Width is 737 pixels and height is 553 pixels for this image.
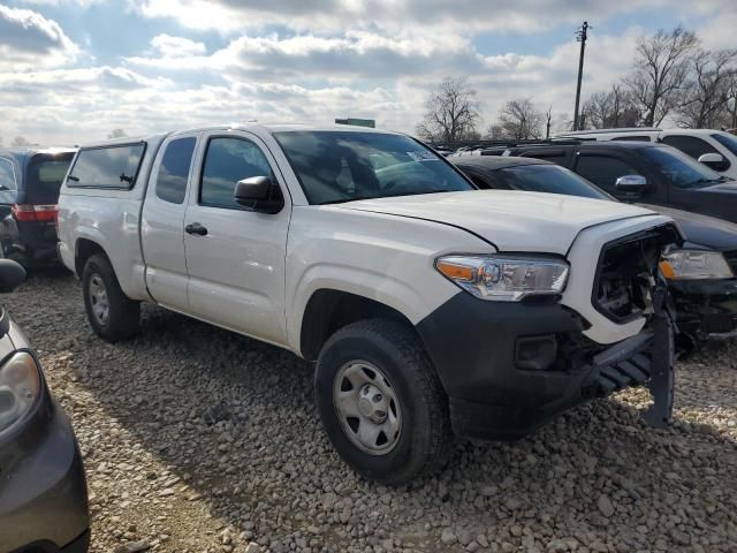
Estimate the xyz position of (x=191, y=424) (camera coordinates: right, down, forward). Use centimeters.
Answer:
(-115, 97, 376)

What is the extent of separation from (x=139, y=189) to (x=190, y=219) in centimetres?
92

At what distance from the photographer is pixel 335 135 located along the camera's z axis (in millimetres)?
3914

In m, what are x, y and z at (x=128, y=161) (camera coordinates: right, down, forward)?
(-2.06, -0.98, 4.93)

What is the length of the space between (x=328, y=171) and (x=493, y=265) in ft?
4.93

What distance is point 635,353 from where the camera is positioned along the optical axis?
2.74m

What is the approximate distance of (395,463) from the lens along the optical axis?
2.77m

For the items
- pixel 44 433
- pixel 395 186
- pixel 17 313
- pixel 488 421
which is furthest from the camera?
pixel 17 313

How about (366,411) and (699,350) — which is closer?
(366,411)

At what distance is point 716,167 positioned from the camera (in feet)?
27.0

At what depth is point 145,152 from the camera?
4.72 metres

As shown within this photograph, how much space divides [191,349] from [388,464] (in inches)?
110

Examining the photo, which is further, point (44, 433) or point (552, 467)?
point (552, 467)

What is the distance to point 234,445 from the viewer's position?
3.49 metres

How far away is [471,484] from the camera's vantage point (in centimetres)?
294

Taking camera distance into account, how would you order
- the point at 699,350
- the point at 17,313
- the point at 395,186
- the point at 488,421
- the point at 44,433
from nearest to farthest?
the point at 44,433
the point at 488,421
the point at 395,186
the point at 699,350
the point at 17,313

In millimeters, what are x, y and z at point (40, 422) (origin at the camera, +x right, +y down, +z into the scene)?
(-1163, 517, 2043)

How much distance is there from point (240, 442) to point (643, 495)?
7.34 ft

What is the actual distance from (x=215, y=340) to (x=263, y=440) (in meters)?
1.89

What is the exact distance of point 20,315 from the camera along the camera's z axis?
6.32 m

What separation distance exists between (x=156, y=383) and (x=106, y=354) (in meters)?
0.90

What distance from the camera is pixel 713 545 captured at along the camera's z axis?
2.49 metres

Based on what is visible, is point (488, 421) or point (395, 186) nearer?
point (488, 421)
